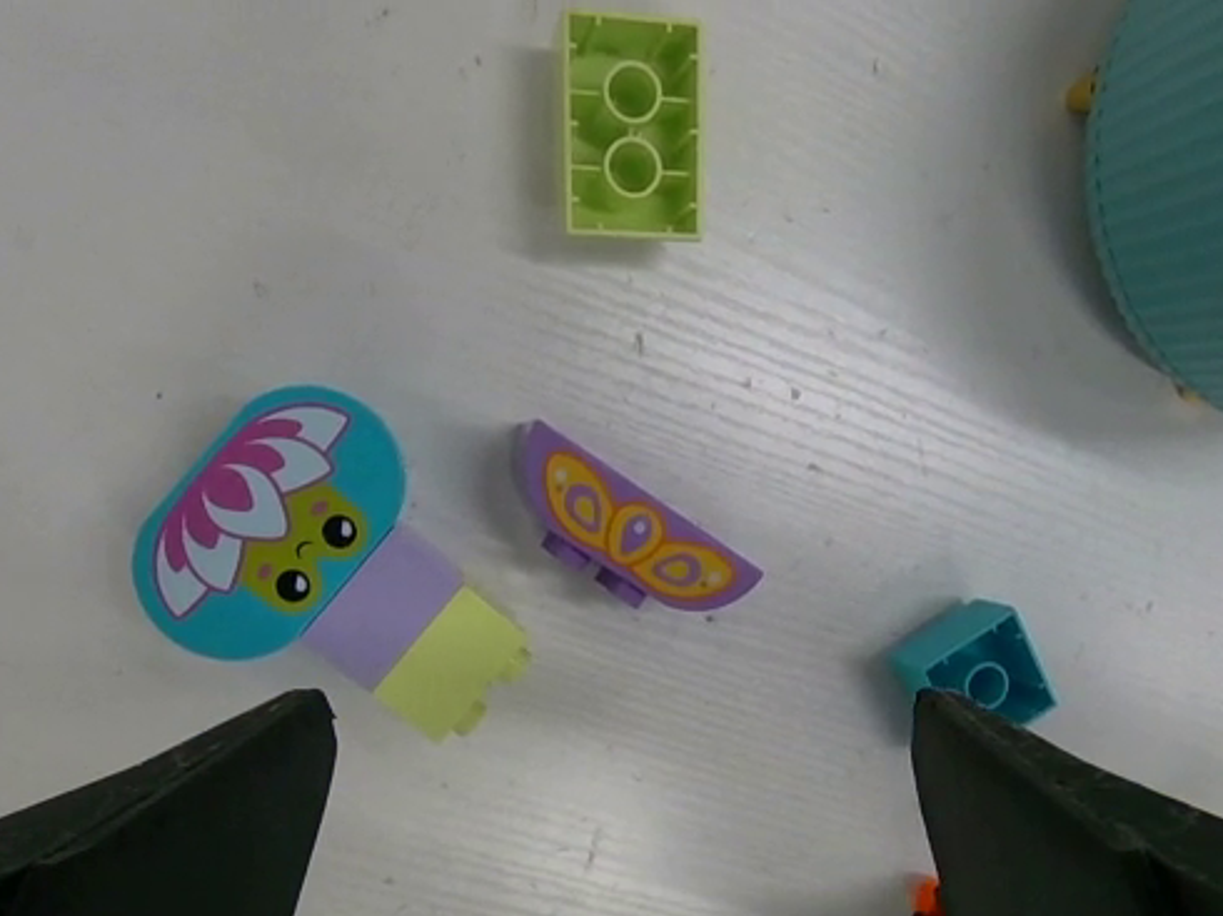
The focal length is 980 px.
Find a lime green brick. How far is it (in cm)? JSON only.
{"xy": [632, 68], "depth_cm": 21.5}
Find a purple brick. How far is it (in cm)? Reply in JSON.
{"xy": [405, 580], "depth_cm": 21.1}
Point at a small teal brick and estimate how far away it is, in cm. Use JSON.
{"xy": [972, 652], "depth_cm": 26.3}
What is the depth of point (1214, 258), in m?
0.212
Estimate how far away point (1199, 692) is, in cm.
30.1
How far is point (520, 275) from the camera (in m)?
0.237
